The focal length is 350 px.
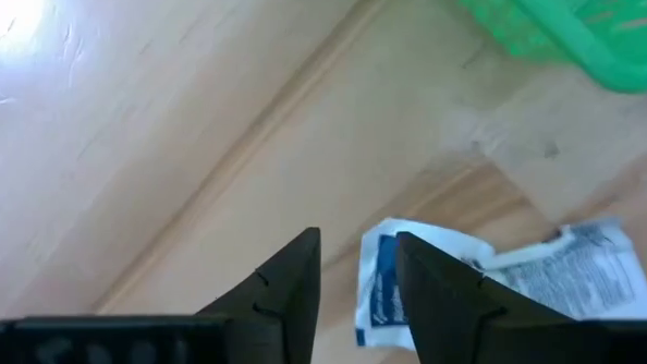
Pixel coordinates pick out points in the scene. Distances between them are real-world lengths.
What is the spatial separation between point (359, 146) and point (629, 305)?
10.3 cm

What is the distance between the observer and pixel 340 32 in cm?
12.3

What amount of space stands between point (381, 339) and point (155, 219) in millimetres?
104

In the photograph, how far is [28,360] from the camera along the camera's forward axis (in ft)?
0.119

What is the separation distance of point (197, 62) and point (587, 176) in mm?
143

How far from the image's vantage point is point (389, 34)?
120mm

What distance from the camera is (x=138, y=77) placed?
0.141 meters

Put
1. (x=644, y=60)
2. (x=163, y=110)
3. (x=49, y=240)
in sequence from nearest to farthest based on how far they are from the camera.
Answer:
(x=644, y=60)
(x=163, y=110)
(x=49, y=240)

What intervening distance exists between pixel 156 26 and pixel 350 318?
0.137 m

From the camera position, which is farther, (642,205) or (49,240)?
(49,240)

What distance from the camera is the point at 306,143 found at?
0.430 feet

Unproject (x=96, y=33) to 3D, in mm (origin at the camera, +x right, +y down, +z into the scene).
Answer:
(-92, -61, 143)

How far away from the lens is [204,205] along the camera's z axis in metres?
0.143

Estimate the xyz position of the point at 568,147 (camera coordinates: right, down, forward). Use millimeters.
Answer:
(80, -11, 114)

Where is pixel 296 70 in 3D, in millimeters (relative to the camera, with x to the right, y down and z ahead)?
(-10, -40, 128)

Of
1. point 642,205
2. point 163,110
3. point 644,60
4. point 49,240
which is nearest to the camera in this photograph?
point 644,60

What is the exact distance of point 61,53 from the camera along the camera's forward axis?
0.147 metres

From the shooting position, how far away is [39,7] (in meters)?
0.146

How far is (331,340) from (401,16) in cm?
12.3

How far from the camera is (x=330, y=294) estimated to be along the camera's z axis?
0.451ft

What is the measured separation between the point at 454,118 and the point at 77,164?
156mm

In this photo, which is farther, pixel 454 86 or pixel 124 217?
pixel 124 217

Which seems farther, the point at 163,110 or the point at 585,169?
the point at 163,110
